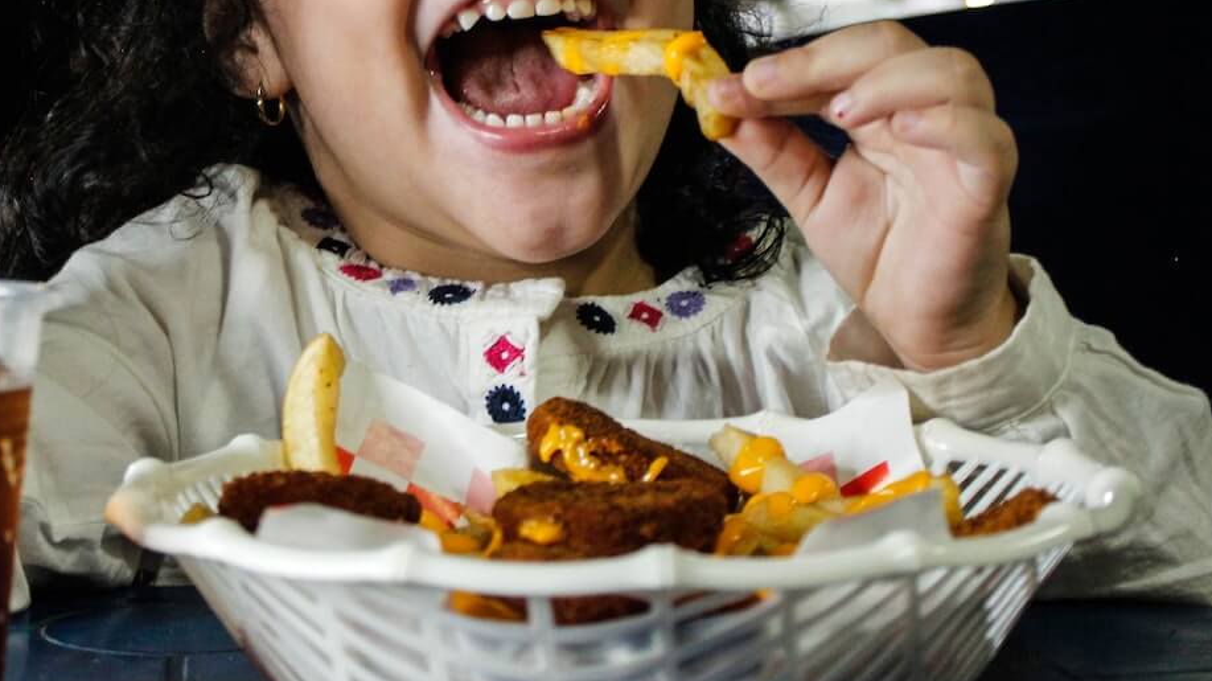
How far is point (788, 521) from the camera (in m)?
0.78
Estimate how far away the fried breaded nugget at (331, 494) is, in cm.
78.1
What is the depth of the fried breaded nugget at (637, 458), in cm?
86.7
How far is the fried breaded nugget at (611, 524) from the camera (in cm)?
72.7
